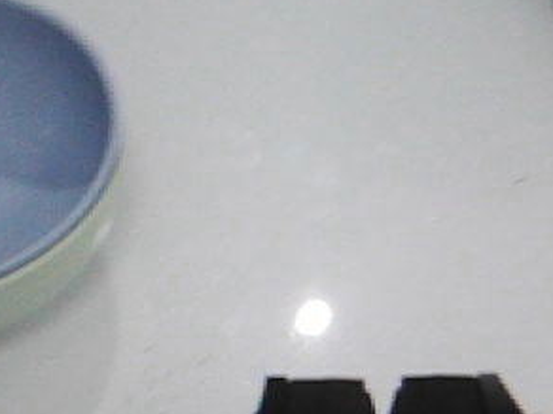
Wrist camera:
**Question:** Checking: how far is the point at [375, 87] from my camera right now? Report lengths in centimeters.
**Answer:** 47.2

**Question:** What's the depth to the point at [93, 176]? Report lengths in centimeters.
**Answer:** 37.8

**Question:** Distance of the point at [33, 309] from the lens? Report lengths in centimeters.
**Answer:** 36.9

**Question:** How far does the point at [252, 345] lie from the point of view of this shot? Report lengths in centimeters.
**Answer:** 37.4

**Question:** What is the distance between the camera and the point at [230, 362]? Report lengths in centimeters.
**Answer:** 36.9

**Question:** If I'm looking through this camera, how far away is the point at [197, 305]? Report lengths in centimeters.
**Answer:** 38.7

